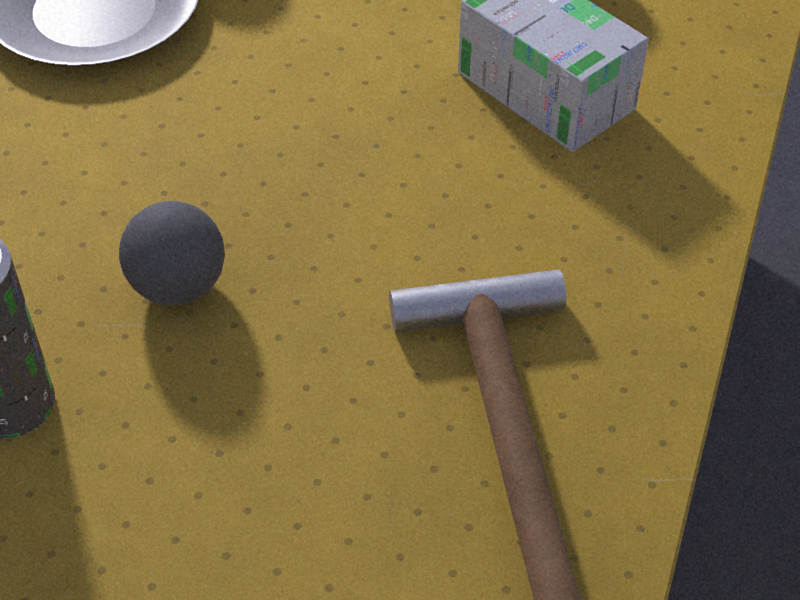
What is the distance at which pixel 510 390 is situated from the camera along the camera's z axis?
80.8 centimetres

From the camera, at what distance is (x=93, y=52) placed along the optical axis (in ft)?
3.373

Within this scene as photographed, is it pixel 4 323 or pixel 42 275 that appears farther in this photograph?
pixel 42 275

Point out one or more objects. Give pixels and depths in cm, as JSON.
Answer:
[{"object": "ball", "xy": [171, 253], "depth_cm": 83.4}, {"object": "hammer", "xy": [504, 403], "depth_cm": 80.2}]

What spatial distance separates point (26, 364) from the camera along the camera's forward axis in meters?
0.777

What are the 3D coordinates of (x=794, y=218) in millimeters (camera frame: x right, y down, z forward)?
(559, -116, 1926)

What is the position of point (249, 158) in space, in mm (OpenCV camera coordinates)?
(-108, -101, 971)

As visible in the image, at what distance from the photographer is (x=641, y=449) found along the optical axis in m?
0.812

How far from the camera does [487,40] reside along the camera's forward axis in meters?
0.981

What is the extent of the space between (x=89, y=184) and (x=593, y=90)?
35.8 cm

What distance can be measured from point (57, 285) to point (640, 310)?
38.2 centimetres

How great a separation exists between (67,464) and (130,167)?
0.820 ft

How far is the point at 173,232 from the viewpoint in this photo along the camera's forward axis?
0.837m

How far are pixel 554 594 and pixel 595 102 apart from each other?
1.245ft

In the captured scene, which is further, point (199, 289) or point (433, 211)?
point (433, 211)

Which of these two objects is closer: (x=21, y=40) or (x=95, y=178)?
(x=95, y=178)

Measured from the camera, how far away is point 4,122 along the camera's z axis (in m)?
0.995

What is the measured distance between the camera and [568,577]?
731 mm
